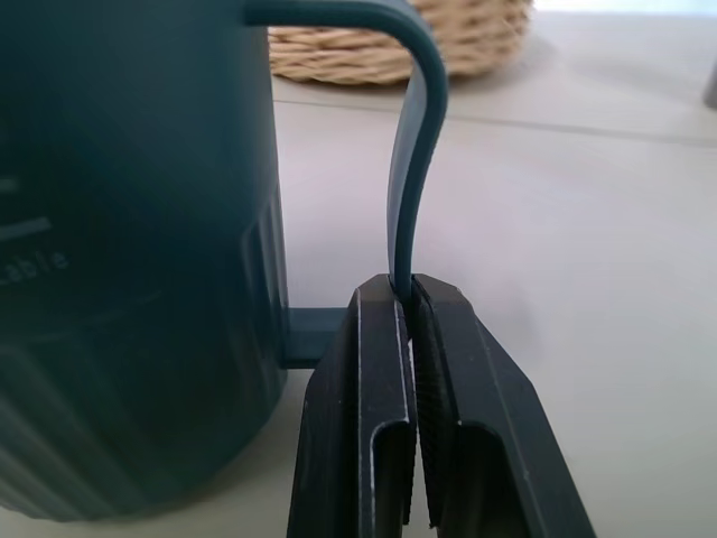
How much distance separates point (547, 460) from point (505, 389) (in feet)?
0.033

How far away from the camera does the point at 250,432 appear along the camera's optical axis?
94mm

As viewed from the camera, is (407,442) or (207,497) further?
(207,497)

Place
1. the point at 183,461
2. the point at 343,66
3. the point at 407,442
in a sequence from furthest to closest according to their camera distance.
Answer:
the point at 343,66 > the point at 183,461 > the point at 407,442

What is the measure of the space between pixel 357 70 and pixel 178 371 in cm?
24.3

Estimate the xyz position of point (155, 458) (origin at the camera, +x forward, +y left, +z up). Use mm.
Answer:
(79, 36, -34)

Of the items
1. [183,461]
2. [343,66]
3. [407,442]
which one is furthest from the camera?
[343,66]

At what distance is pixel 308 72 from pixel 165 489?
0.854ft

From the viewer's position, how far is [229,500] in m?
0.091

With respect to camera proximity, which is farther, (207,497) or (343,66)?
(343,66)

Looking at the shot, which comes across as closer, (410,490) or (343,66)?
(410,490)

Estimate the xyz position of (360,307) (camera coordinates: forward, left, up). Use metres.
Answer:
(0.076, -0.001, -0.007)

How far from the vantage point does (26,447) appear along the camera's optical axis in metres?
0.072

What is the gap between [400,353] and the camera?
0.067 metres

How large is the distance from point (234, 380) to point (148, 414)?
15 millimetres

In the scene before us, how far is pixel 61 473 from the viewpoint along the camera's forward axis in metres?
0.076

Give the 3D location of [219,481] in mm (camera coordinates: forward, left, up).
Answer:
(94, 29, -46)

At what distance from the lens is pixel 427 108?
6.5cm

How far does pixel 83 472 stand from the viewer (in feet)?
0.251

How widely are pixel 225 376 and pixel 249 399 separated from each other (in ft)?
0.034

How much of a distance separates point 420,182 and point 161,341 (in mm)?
48

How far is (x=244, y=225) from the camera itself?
71 millimetres

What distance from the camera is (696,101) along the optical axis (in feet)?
0.890
